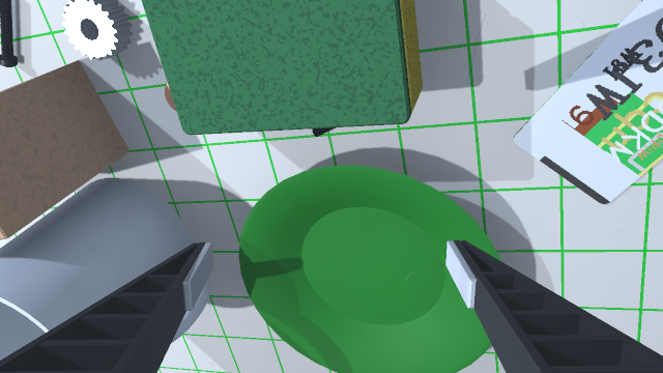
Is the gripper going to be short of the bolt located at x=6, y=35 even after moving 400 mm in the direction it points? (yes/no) no
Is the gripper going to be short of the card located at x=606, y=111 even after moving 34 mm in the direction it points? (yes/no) yes
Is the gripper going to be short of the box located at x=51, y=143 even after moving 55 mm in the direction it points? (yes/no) yes
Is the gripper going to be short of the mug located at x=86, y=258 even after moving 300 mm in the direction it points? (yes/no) no
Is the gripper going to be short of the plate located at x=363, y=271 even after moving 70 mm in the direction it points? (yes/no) yes
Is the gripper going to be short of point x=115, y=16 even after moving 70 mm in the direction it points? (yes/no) yes
